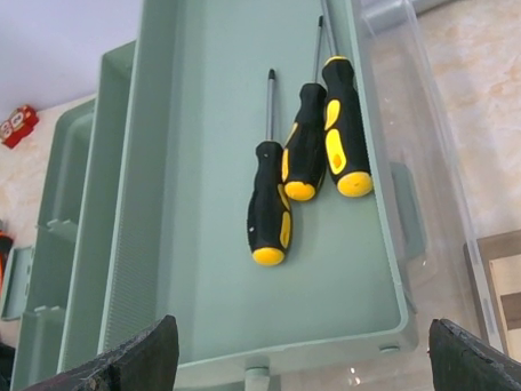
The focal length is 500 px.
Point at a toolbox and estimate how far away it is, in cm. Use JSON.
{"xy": [142, 255], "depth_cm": 31.4}
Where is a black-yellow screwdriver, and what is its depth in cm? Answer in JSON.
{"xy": [270, 213], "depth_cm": 28.5}
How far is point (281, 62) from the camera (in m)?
0.36
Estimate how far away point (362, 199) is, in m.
0.28
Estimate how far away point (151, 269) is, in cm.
31.8
